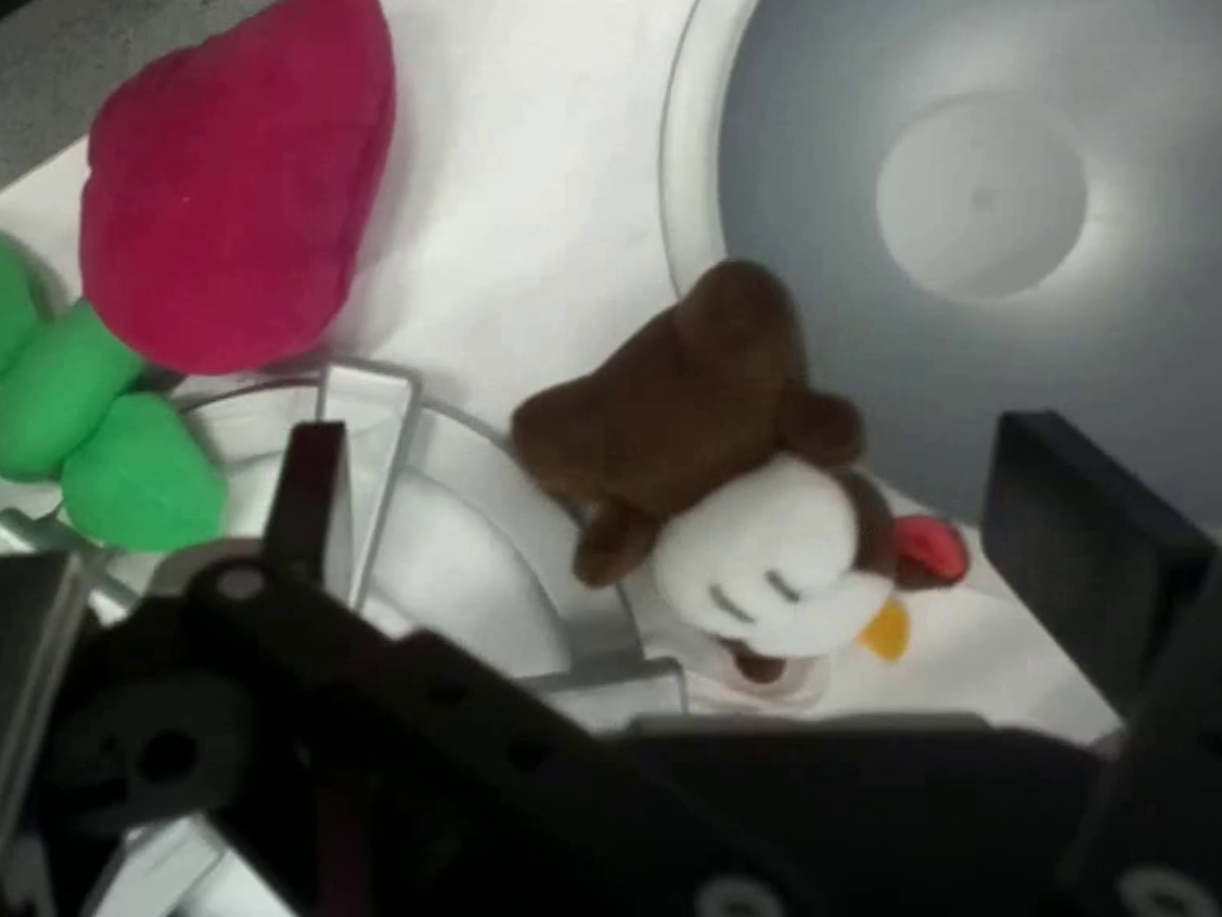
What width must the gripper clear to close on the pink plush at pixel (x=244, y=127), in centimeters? 5.3 cm.
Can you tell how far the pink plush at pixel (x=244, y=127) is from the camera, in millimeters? 200 mm.
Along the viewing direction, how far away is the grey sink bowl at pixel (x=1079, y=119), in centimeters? 23.8 cm.
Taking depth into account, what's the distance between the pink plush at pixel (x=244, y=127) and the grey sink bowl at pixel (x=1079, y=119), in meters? 0.167 m.
